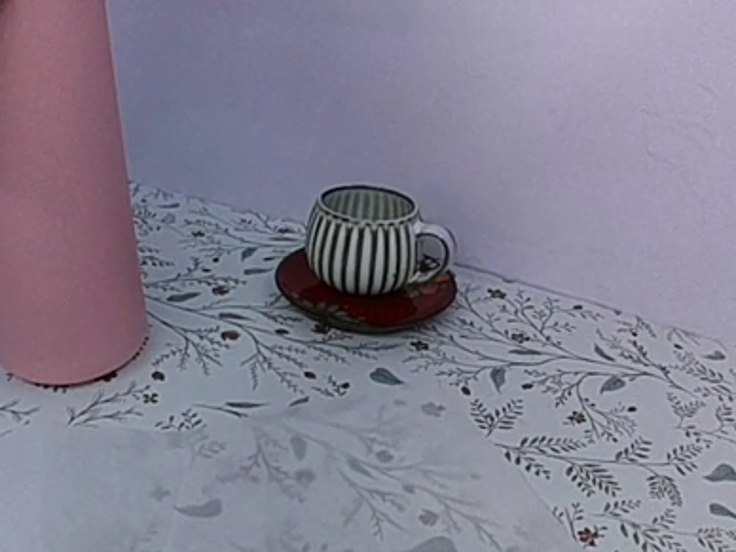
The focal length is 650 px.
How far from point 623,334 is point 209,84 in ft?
1.656

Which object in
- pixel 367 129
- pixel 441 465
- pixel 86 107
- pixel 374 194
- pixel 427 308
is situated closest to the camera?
pixel 86 107

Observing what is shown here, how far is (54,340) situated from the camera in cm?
39.4

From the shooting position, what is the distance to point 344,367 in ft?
1.567

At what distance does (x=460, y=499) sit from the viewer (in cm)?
36.6

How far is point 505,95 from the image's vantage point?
562 mm

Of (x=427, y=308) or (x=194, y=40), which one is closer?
(x=427, y=308)

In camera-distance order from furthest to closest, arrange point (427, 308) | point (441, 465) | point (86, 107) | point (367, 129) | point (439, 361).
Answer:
point (367, 129)
point (427, 308)
point (439, 361)
point (441, 465)
point (86, 107)

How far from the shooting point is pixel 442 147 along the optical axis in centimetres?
60.7

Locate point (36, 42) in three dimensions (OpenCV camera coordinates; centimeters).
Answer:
(-18.6, -13.6, 31.9)

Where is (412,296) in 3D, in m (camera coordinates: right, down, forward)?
(0.038, 0.018, 0.548)

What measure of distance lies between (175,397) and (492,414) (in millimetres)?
221

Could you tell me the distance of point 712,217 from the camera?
522mm

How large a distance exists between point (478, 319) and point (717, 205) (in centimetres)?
24.0

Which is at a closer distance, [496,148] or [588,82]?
[588,82]

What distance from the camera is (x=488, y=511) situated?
35.9 centimetres

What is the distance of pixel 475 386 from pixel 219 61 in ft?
1.462

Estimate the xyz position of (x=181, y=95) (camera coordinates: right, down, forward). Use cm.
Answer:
(-21.4, -21.1, 71.0)

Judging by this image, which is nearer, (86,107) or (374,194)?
(86,107)

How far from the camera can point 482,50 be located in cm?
55.3

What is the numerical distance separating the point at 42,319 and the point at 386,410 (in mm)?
240

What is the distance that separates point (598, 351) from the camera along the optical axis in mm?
526

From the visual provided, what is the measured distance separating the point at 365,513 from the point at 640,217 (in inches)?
14.59
